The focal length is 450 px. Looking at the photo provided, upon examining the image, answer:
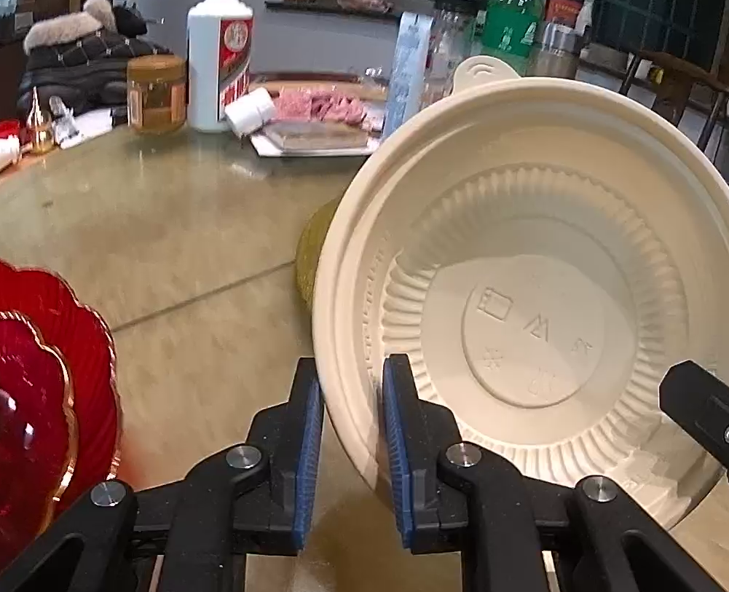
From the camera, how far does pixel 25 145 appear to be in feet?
1.350

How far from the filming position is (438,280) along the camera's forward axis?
0.155 m

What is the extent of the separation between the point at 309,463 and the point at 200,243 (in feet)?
0.955

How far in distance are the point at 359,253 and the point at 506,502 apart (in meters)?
0.075

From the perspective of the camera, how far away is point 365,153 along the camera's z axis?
1.558 ft

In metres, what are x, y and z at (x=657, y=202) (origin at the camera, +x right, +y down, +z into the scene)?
(0.106, -0.031, 0.134)

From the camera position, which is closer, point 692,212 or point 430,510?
point 430,510

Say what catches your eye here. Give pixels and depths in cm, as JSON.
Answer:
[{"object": "large cream plastic bowl", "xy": [548, 301], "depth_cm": 15.5}]

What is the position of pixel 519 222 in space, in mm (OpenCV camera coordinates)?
(56, -26, 155)

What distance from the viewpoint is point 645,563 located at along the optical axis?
53mm

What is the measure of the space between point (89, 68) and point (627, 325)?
0.689m

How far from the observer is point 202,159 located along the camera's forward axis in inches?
18.03

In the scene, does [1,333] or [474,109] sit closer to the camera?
[474,109]

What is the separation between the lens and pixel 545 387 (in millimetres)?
151

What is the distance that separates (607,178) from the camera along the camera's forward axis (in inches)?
5.57

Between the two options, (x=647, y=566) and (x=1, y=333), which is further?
(x=1, y=333)

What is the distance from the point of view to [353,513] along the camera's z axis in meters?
0.196

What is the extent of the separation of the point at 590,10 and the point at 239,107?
1465mm
